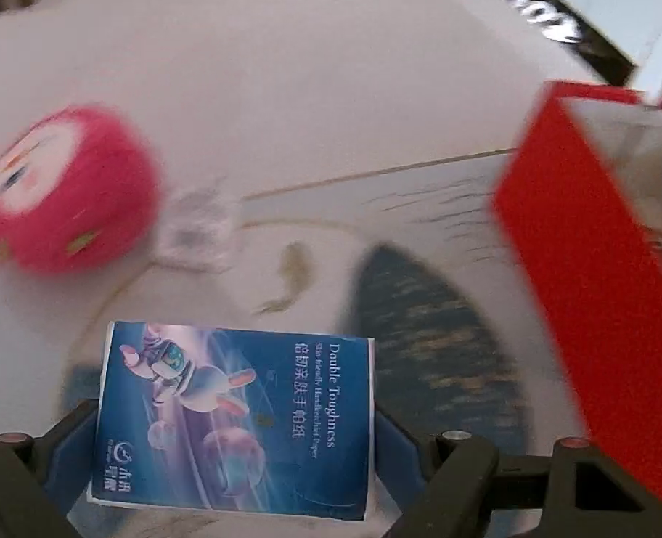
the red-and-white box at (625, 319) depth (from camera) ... 245 mm
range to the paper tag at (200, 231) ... 295 mm
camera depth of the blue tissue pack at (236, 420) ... 128 mm
